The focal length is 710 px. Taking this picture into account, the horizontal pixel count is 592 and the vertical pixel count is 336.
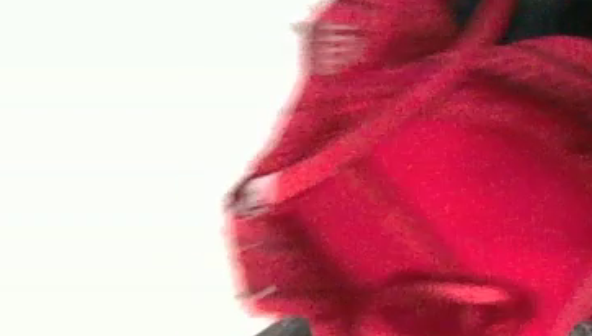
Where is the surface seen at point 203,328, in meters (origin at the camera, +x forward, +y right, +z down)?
(0.339, -0.041, 0.074)

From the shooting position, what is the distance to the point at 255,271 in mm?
238

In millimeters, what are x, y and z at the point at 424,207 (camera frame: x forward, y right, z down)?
(208, 38, 11)

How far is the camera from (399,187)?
210mm

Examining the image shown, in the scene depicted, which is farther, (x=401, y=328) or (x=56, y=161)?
(x=56, y=161)

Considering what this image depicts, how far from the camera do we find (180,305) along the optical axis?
346 mm

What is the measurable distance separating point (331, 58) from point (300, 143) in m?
0.027

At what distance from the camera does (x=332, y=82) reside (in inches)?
8.57

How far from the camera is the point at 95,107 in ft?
1.242

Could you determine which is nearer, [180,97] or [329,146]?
[329,146]

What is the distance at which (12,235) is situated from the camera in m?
0.409

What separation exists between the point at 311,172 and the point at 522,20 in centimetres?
7.7

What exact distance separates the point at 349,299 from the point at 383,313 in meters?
0.013

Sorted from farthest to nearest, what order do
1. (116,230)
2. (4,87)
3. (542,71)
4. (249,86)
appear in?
(4,87)
(116,230)
(249,86)
(542,71)

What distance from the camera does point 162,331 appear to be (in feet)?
1.154

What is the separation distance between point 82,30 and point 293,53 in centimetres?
12.3

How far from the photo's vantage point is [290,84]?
315 millimetres

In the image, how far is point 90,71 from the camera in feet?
1.250

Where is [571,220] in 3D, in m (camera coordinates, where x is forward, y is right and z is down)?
(0.187, 0.076, 0.014)

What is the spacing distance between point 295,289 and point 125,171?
161 mm

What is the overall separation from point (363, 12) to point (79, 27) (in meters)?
0.209

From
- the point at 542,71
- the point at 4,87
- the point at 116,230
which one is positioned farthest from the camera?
the point at 4,87

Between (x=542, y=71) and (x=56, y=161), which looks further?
(x=56, y=161)
